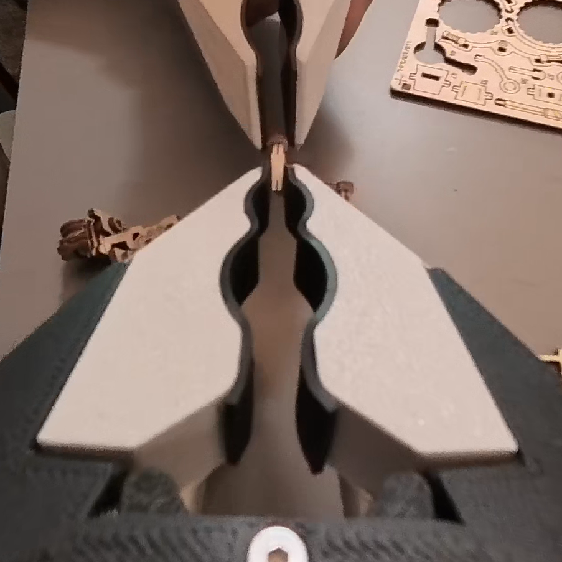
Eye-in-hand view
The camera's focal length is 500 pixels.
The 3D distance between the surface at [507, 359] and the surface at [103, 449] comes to 5.9 cm.
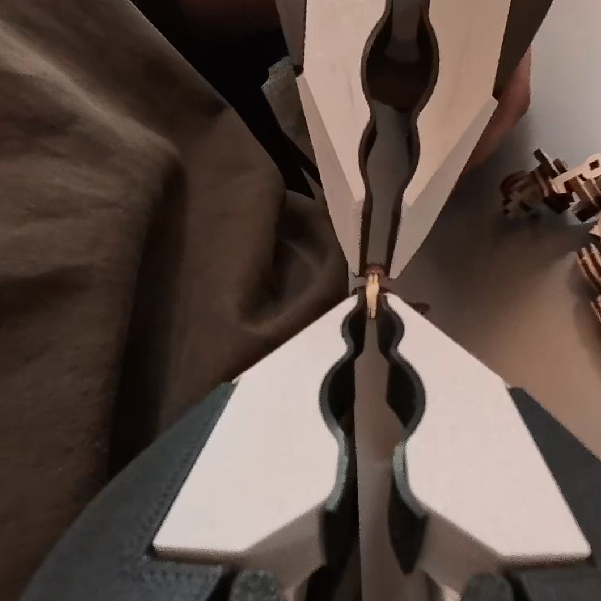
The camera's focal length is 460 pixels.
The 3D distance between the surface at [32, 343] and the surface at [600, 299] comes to 19.4 cm.
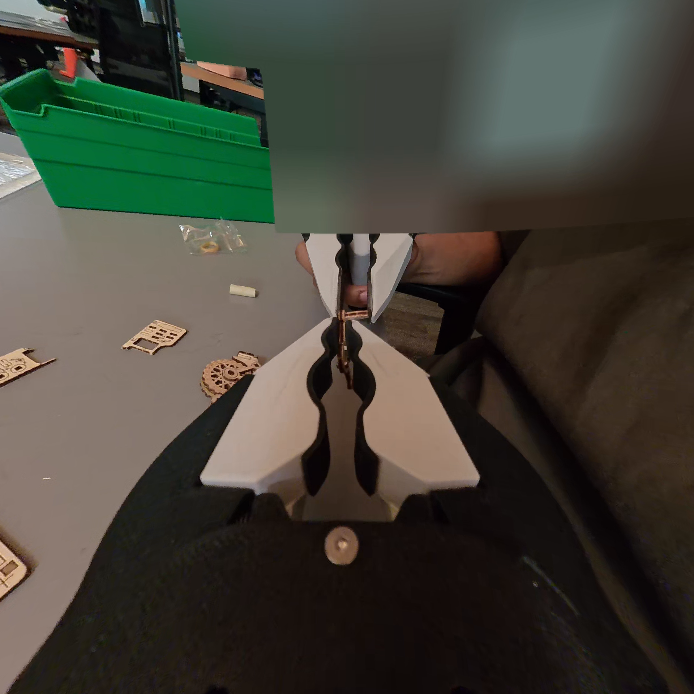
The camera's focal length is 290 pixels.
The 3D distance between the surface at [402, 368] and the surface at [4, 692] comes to 18.4 cm.
